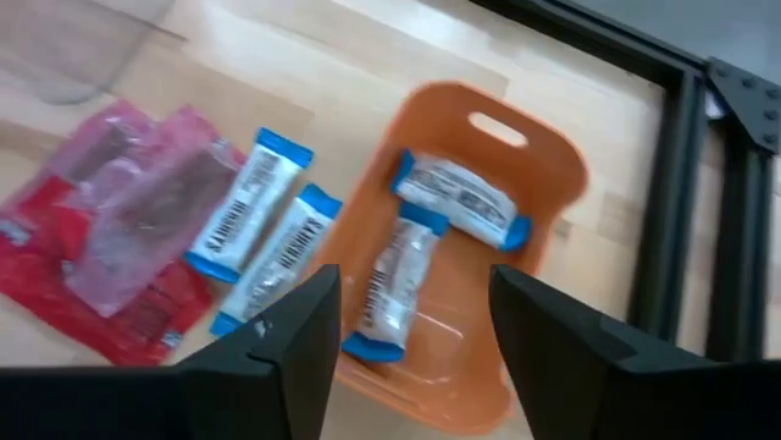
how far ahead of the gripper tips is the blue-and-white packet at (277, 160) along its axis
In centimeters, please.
Approximately 13.1 centimeters

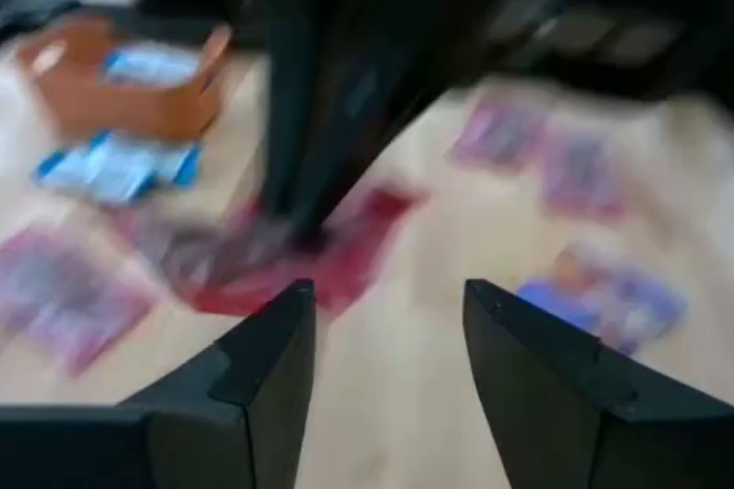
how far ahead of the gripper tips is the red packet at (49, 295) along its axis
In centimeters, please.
Approximately 16.0 centimeters

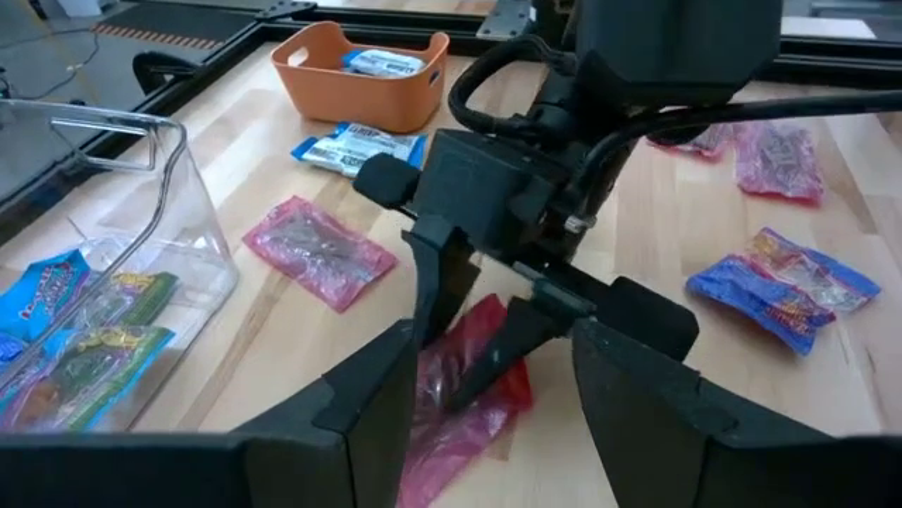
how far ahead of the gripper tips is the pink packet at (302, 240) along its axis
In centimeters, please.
Approximately 21.9 centimeters

